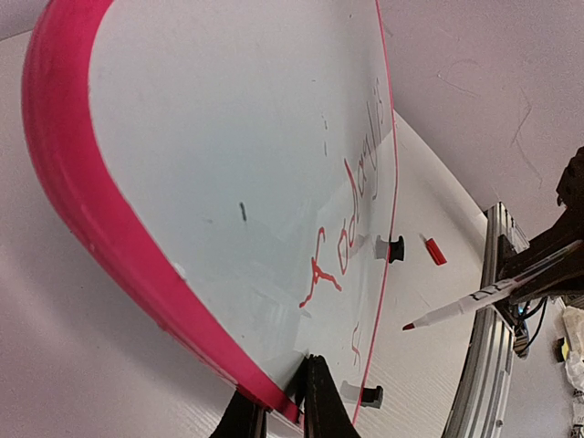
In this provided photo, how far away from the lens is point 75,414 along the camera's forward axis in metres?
0.14

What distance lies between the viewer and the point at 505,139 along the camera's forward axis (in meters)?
0.51

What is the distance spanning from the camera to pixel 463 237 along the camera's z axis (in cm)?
47.6

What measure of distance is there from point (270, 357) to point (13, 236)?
0.756ft

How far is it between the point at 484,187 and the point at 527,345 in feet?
1.14

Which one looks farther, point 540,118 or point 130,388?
point 540,118

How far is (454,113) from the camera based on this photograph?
545mm

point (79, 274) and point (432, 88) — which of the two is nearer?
point (79, 274)

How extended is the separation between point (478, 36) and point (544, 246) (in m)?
0.52

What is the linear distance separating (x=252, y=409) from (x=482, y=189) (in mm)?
702

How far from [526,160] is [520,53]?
0.22 m

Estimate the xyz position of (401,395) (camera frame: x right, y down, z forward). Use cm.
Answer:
(12.3, 18.9, 27.0)

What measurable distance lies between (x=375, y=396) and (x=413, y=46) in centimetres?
59.7

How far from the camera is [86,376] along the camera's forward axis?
0.533 feet

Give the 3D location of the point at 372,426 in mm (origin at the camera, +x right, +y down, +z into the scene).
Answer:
(85, 201, 238)

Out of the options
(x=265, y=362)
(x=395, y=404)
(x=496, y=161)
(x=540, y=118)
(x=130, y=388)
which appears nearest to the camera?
(x=265, y=362)

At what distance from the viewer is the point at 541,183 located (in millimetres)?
504

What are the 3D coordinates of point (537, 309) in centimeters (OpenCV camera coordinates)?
(52.8, 19.9, 47.3)

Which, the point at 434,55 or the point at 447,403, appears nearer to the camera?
the point at 447,403

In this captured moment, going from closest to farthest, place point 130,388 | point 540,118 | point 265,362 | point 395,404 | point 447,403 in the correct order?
point 265,362
point 130,388
point 395,404
point 447,403
point 540,118

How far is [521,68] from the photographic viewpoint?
16.68 inches

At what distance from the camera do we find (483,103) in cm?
50.2

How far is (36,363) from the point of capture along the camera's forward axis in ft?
0.48
